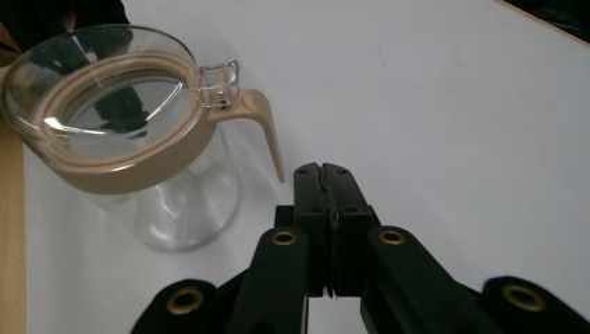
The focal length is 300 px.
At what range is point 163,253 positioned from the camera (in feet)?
0.62

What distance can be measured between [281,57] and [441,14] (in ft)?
0.63

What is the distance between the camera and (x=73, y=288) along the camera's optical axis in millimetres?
179

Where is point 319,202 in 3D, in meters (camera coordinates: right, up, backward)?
(0.007, -0.010, -0.085)

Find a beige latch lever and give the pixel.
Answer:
(270,130)

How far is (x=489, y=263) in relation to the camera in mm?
181

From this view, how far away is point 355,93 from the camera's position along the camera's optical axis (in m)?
0.27

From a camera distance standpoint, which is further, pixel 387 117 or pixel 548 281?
pixel 387 117

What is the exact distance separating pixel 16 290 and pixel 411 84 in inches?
12.72

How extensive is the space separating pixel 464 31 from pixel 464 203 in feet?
0.70

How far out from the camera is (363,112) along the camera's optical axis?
0.25m

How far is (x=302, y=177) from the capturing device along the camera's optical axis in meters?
0.10

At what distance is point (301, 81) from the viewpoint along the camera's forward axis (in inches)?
10.94

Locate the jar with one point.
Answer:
(121, 132)

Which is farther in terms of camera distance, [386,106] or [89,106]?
[386,106]

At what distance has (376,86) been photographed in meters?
0.27

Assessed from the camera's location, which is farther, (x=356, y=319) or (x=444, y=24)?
(x=444, y=24)

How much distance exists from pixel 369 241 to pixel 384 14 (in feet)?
1.11

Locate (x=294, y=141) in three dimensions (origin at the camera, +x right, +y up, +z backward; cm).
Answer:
(0.0, 2.0, -23.8)
